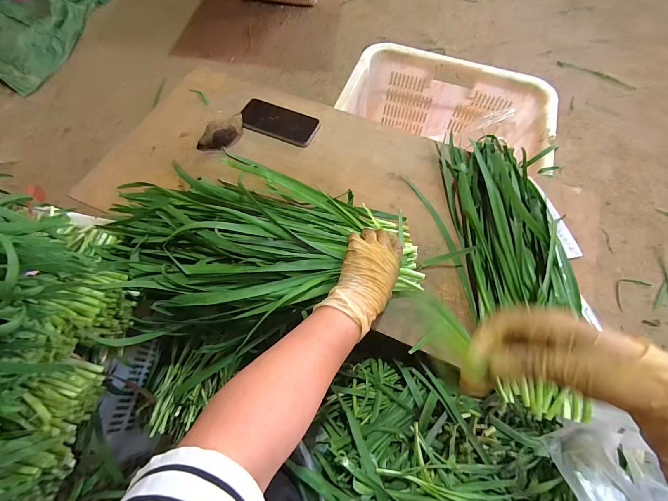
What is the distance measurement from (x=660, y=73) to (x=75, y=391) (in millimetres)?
2083

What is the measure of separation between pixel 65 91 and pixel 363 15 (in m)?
1.316

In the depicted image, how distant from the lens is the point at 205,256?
435mm

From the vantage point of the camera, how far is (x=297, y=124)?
0.627 m

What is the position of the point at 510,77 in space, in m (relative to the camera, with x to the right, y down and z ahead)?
(0.418, -0.409, 0.728)

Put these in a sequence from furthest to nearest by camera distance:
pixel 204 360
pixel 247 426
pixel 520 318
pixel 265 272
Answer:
pixel 204 360, pixel 265 272, pixel 520 318, pixel 247 426

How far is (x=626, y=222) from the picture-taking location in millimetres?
895

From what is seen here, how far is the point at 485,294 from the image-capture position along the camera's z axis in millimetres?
462

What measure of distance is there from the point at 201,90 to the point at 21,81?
1057mm

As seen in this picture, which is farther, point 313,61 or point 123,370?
point 313,61

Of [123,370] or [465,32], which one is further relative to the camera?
[465,32]

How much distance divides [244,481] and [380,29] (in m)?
1.719

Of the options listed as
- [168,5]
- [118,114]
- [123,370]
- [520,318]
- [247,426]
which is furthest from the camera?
[168,5]

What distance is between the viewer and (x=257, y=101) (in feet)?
2.143

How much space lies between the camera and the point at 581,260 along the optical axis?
51.0cm

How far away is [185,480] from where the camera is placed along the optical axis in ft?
0.575

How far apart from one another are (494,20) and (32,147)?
74.32 inches

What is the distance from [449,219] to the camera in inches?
21.21

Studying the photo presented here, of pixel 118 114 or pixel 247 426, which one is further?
pixel 118 114

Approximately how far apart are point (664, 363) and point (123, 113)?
1.464 meters

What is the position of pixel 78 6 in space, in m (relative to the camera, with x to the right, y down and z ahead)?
(-1.133, -1.082, 1.368)

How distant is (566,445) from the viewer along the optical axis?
464mm

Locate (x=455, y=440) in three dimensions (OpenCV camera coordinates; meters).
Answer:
(0.174, 0.273, 0.442)
